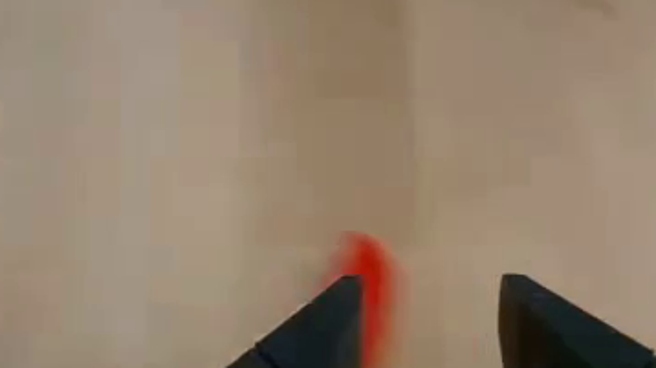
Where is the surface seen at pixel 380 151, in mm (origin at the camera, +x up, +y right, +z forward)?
(9, 14, 160)

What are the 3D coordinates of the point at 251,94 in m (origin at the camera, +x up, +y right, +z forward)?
(0.024, -0.020, 0.164)

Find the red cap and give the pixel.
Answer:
(369,290)

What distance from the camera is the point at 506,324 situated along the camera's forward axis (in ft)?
0.313

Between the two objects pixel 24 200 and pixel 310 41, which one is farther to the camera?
pixel 310 41

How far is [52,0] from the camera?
0.172 m

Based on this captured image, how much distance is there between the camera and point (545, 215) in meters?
0.157

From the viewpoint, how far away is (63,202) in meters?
0.145

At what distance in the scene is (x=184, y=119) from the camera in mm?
159

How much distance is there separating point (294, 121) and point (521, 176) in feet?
0.210

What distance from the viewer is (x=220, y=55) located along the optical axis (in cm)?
16.9

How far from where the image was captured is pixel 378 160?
15.9 cm

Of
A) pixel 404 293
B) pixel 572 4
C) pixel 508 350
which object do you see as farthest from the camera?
pixel 572 4

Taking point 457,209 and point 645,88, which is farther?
point 645,88

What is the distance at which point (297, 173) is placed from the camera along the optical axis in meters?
0.155

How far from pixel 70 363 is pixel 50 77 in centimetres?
7.5

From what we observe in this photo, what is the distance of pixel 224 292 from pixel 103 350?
0.093 feet

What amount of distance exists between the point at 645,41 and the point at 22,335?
0.197 m
